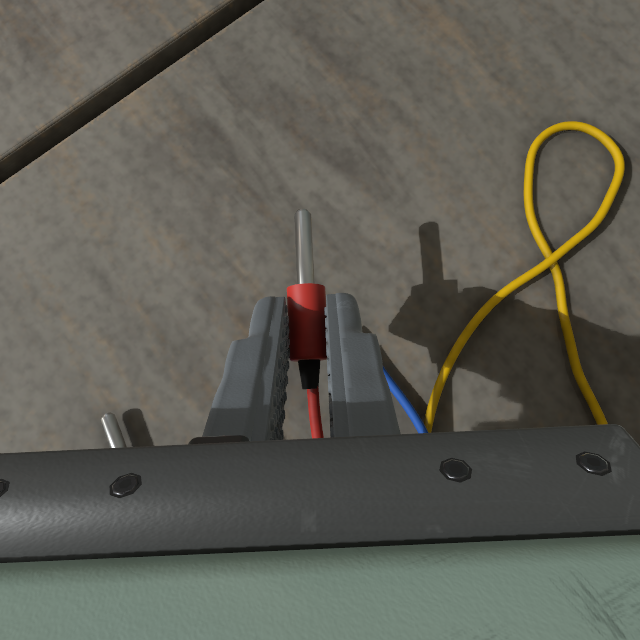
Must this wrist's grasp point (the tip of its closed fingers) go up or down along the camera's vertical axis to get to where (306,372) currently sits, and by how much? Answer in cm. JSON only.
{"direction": "down", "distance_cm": 1.8}

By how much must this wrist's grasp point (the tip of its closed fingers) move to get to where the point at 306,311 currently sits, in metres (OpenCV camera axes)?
(0.000, -0.003, -0.007)

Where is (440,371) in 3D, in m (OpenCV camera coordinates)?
(0.054, 0.023, 0.206)

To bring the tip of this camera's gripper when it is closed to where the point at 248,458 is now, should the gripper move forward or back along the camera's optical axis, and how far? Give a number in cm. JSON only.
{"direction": "back", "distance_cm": 9.0}

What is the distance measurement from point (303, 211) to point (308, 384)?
0.063 meters

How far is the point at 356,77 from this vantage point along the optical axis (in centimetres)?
23.5

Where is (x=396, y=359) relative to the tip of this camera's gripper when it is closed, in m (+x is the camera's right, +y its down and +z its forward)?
(0.040, 0.018, 0.046)

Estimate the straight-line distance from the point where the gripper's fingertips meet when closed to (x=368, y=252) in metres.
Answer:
0.070

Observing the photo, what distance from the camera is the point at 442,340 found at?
8.32 inches

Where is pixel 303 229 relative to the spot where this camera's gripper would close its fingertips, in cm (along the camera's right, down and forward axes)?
(-0.1, -3.3, 0.2)

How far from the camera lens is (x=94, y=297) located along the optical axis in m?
0.218

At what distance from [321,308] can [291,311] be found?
10 mm

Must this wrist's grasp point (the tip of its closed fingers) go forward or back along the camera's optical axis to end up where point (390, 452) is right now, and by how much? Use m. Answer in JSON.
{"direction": "back", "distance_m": 0.091}

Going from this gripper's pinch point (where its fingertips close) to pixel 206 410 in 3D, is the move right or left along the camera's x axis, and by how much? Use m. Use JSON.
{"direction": "left", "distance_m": 0.047}

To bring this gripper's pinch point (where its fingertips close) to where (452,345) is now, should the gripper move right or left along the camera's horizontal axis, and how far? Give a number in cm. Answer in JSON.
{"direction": "right", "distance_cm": 6.6}

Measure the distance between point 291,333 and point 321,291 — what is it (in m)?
0.018

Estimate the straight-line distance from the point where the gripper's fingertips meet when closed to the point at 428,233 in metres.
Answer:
0.090

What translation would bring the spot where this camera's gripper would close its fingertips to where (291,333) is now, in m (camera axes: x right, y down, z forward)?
(-0.005, 0.005, -0.006)

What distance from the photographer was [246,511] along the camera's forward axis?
0.212 ft

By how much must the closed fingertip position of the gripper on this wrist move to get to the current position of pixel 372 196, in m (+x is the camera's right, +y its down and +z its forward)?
(0.030, -0.060, 0.060)
